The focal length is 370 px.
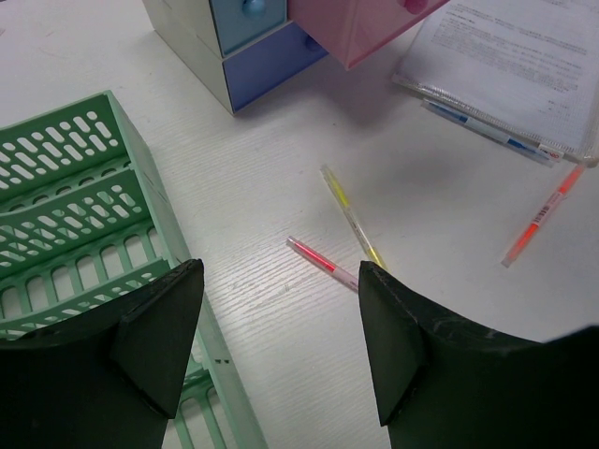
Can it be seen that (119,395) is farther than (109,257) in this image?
No

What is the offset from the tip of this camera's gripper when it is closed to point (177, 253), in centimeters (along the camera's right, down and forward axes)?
(-8.3, 0.3, 13.4)

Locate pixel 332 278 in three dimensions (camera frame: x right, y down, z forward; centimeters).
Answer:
(3.8, 4.7, 34.4)

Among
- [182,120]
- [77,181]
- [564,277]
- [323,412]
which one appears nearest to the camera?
[323,412]

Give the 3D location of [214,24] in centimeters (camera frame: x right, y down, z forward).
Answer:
(-6.3, -16.6, 29.8)

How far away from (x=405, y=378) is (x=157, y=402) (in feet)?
0.223

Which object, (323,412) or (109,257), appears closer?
(323,412)

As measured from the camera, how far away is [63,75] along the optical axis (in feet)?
1.399

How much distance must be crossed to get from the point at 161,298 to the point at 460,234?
327 mm

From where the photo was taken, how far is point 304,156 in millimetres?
390

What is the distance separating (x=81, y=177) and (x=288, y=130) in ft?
0.725

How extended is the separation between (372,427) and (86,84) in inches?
18.37

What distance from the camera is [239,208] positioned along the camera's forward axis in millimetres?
369

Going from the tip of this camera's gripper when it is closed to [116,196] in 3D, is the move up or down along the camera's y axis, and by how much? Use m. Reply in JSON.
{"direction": "up", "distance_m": 0.043}

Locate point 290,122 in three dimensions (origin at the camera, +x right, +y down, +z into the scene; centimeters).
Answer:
(-0.2, -11.7, 40.5)

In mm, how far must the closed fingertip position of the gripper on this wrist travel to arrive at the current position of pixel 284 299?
194

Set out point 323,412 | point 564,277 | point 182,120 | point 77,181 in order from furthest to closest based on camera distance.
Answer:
point 182,120 > point 77,181 > point 564,277 > point 323,412

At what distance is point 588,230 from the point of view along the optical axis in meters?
0.363

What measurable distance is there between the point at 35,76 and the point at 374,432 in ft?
1.713

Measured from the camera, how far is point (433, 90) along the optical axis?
0.419 m

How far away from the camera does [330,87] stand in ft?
1.385

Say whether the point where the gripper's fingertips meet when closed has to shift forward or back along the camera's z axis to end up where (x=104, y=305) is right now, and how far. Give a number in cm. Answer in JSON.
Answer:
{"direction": "back", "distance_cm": 5.2}

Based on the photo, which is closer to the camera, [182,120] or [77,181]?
[77,181]

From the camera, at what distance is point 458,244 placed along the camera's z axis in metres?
0.356

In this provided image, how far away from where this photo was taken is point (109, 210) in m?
0.318

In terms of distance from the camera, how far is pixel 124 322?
84 mm

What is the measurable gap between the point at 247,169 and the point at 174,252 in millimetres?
139
